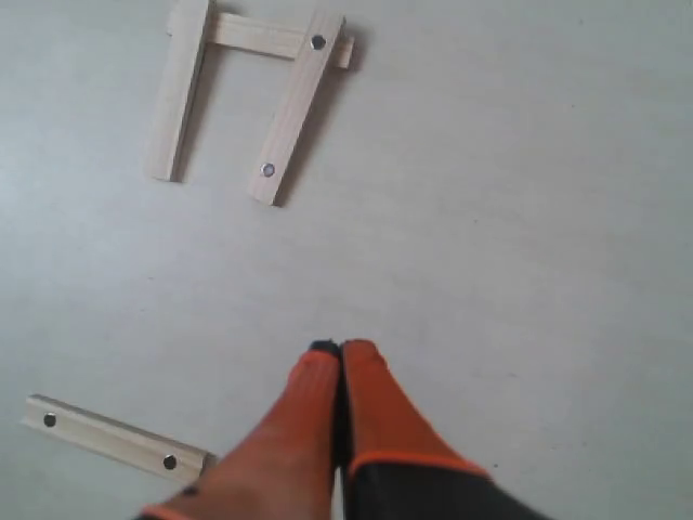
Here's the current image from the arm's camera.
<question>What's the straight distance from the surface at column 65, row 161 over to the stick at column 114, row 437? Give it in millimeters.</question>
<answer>About 160 millimeters, straight-line.</answer>
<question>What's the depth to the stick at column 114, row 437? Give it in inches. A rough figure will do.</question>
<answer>Looks like 12 inches.</answer>
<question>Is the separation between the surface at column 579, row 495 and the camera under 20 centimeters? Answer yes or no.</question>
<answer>No</answer>
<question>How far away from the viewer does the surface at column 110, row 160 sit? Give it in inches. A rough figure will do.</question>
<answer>I'd estimate 12 inches.</answer>
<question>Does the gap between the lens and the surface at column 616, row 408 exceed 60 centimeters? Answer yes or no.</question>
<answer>No</answer>
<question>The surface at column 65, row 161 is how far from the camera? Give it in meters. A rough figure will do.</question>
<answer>0.32 meters or so.</answer>
